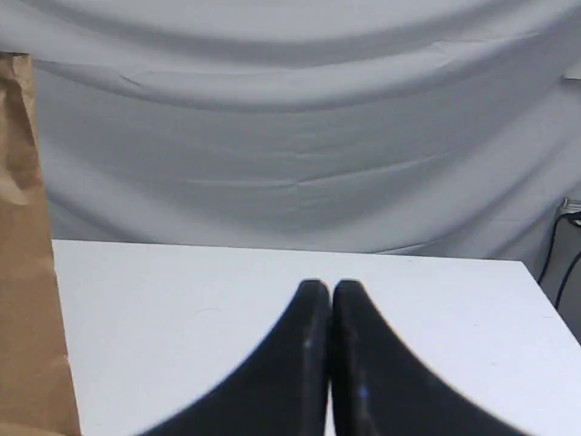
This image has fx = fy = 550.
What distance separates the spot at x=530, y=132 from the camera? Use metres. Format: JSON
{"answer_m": 1.172}
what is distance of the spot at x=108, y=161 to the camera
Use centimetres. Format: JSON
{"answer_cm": 116.9}
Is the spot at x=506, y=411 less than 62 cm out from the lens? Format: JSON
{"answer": true}
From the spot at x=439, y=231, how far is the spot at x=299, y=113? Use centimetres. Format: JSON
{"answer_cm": 44.9}
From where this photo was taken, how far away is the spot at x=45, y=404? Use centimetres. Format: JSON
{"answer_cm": 38.8}
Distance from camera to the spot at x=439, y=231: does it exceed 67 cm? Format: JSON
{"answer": true}
